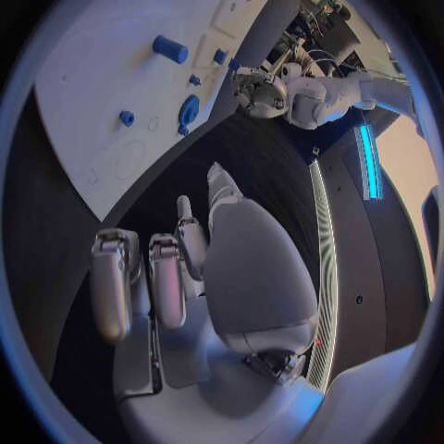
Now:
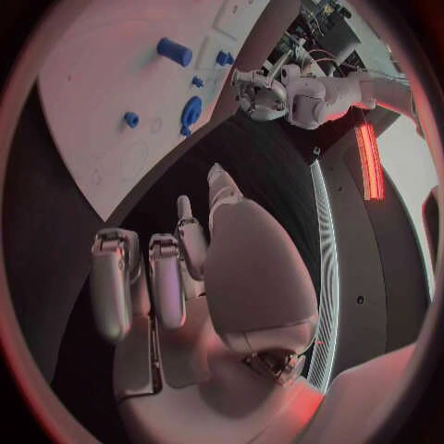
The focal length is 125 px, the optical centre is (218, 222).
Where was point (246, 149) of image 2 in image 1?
[245, 149]
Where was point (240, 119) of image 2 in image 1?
[239, 119]
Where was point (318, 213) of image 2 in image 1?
[317, 214]
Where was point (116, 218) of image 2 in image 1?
[112, 218]
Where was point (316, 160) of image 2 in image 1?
[315, 160]
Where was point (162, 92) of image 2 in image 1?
[158, 90]
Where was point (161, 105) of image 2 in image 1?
[158, 104]
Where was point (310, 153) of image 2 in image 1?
[309, 153]
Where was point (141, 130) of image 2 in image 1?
[137, 129]
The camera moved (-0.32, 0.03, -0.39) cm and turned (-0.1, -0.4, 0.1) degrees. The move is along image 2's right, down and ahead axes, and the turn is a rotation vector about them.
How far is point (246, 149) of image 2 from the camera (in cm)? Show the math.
Same point in image 1: (245, 149)
Lens distortion: too large to triangulate
Estimated depth ≈ 122.6 cm
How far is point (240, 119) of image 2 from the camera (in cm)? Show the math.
Same point in image 1: (239, 119)
Lens distortion: too large to triangulate
Estimated depth ≈ 140.9 cm
